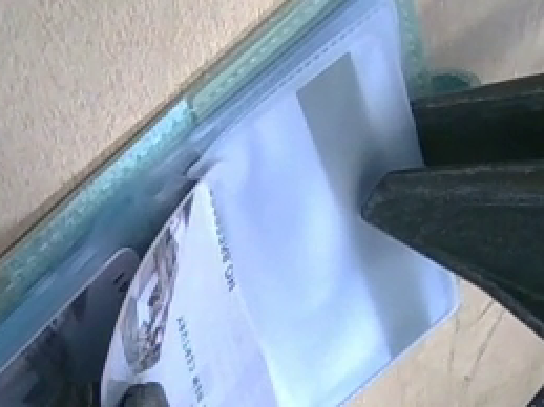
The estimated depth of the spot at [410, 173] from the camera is 17.6 centimeters.
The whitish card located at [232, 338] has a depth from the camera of 17.6 centimeters.
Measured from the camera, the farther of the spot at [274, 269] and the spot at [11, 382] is the spot at [274, 269].
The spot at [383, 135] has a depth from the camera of 18.6 centimeters.
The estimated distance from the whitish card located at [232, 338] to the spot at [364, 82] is 5.6 centimeters.
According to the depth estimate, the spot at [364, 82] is 17.8 centimeters from the camera.
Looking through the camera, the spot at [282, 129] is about 16.8 centimeters away.
